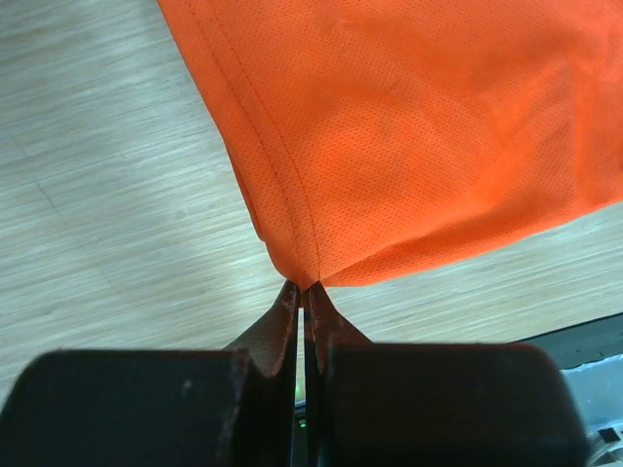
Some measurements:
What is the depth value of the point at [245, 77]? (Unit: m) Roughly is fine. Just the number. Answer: 0.16
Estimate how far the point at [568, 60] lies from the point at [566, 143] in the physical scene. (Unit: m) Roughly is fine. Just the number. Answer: 0.05
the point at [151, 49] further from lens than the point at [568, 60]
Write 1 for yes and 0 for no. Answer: 0
